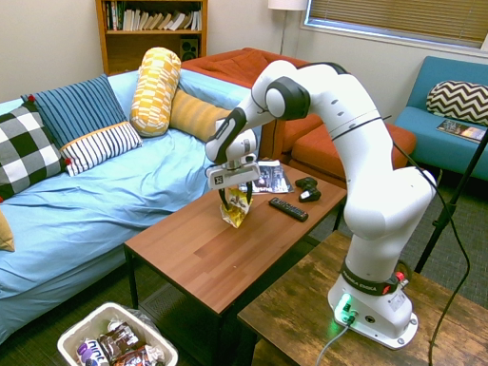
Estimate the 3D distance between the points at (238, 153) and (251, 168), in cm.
18.3
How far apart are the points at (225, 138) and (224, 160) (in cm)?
9.1
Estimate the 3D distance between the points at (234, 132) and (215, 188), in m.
0.33
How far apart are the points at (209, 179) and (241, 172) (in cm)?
12.1
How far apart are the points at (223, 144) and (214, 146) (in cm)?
4.3
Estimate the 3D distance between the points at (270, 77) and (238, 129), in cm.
18.6
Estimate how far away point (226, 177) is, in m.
1.39
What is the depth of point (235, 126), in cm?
109.8
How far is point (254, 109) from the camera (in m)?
1.05
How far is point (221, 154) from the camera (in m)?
1.20
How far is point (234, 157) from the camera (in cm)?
123.6
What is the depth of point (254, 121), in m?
1.07
